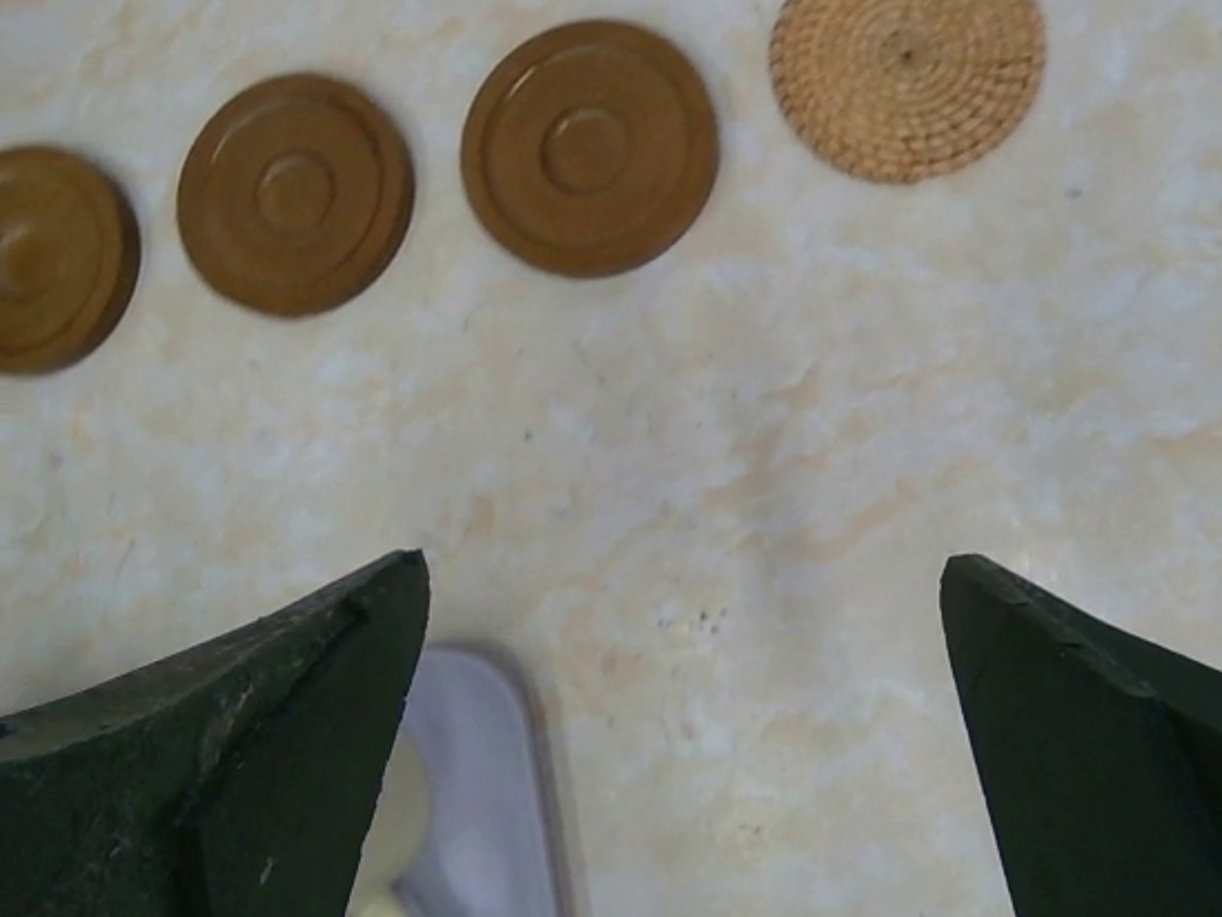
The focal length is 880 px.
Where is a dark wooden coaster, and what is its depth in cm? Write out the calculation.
Pixel: (297, 176)
Edge pixels: (209, 283), (381, 111)
Apparent size = √((381 − 209)² + (283 − 111)²) = 243 px
Actual size ≈ 10.7 cm
Depth = focal length × actual size / apparent size = 880 × 10.7 / 243 = 38.7 cm
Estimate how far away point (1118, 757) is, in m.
0.087
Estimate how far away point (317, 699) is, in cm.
10.5
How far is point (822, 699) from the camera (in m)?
0.329
